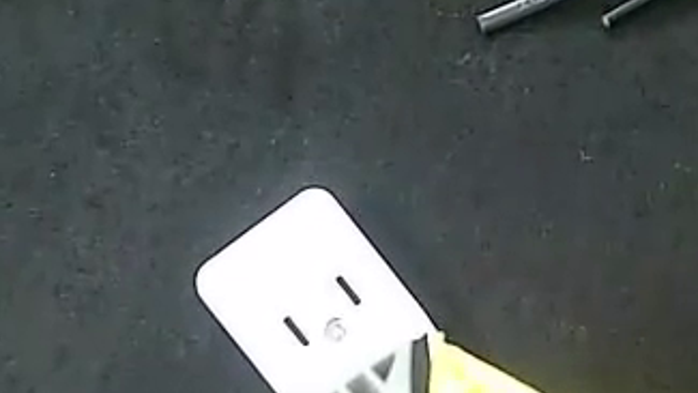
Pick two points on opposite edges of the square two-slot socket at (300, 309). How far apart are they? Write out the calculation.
True size ≈ 3.2 cm
Endpoints: (244, 354), (376, 250)
Size in pixels = sqrt((376 - 244)^2 + (354 - 250)^2) = 168 px
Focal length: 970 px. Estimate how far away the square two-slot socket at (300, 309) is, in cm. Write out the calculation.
Distance from the camera = focal length * true size / size in pixels = 970 * 3.2 / 168 = 18.5 cm
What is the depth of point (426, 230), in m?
0.202
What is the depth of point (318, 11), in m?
0.214
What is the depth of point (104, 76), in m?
0.203
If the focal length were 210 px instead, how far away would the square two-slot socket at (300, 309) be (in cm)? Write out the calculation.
Distance from the camera = focal length * true size / size in pixels = 210 * 3.2 / 168 = 4.0 cm
